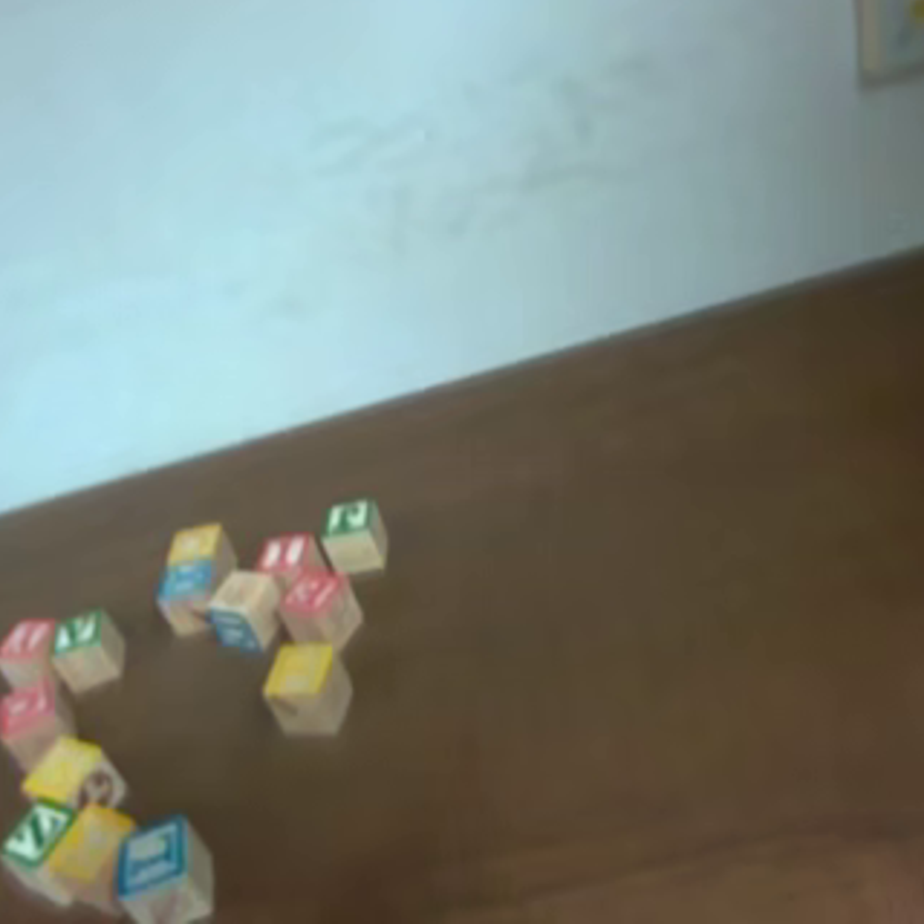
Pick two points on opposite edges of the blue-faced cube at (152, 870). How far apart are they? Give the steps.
Physical size: about 3.9 cm
Opposite edges: (119, 870), (212, 870)
Size in the image = 212 - 119 = 93 px
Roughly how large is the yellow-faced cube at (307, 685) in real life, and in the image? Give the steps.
Physical size: about 4.4 cm
Opposite edges: (307, 645), (307, 734)
Size in the image = 734 - 645 = 89 px
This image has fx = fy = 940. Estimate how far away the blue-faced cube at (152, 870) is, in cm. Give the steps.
Depth = focal length * physical size / size in the image = 940 * 3.9 / 93 = 39.4 cm
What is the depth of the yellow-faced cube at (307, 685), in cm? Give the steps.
Depth = focal length * physical size / size in the image = 940 * 4.4 / 89 = 46.5 cm
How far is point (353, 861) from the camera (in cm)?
40.3
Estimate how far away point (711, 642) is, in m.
0.448
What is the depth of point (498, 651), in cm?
48.1
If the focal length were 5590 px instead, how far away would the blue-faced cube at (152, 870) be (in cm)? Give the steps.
Depth = focal length * physical size / size in the image = 5590 * 3.9 / 93 = 234.4 cm
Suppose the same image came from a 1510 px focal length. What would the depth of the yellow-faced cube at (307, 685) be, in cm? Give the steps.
Depth = focal length * physical size / size in the image = 1510 * 4.4 / 89 = 74.7 cm
